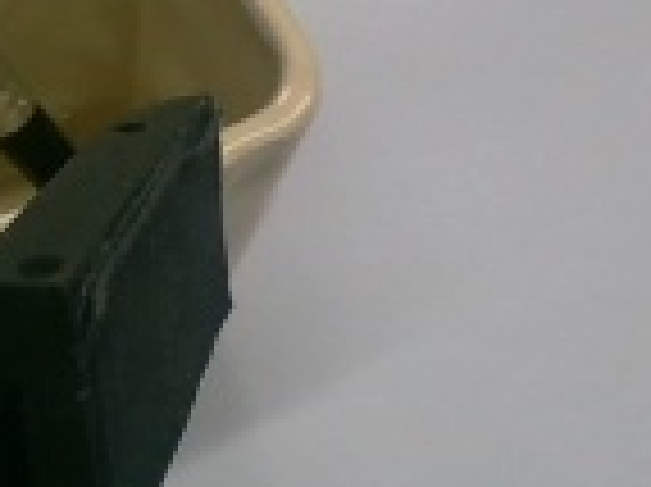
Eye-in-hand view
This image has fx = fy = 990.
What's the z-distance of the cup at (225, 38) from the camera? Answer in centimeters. 20.2 centimeters
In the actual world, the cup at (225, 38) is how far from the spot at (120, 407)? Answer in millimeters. 134 millimeters
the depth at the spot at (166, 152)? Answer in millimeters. 91 millimeters
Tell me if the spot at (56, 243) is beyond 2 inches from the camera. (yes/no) yes
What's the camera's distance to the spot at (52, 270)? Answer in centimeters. 7.5 centimeters
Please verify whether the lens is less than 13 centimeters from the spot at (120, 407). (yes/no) yes
